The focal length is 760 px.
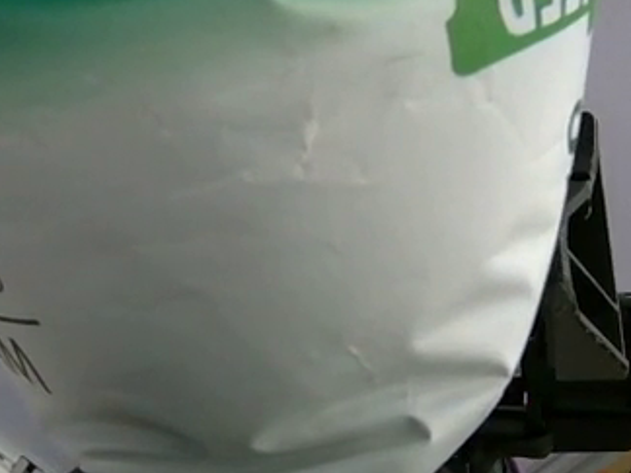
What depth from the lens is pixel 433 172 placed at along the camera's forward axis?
6.8 cm

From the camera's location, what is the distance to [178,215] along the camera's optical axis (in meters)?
0.06

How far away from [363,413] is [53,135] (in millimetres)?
39

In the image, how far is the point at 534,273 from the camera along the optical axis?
83mm

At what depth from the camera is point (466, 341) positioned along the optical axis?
0.250 ft

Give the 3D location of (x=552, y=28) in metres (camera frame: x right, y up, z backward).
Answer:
(0.022, 0.019, -0.072)

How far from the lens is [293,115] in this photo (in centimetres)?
6.1

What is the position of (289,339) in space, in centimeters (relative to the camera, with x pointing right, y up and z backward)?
(-0.2, -0.9, -6.9)

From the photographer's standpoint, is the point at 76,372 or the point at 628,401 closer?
the point at 76,372

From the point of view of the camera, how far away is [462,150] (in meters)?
0.07

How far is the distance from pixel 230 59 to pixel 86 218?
19 mm

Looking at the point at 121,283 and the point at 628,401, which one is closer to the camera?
the point at 121,283

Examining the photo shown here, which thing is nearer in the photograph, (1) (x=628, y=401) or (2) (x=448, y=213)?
(2) (x=448, y=213)

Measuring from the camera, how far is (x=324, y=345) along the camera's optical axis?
0.07m

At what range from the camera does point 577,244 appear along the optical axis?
263 mm

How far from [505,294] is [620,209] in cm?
60.7

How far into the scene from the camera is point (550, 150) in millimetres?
78

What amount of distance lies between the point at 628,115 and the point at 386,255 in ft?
1.98

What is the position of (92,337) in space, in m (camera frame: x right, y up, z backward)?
(-0.022, -0.010, -0.072)
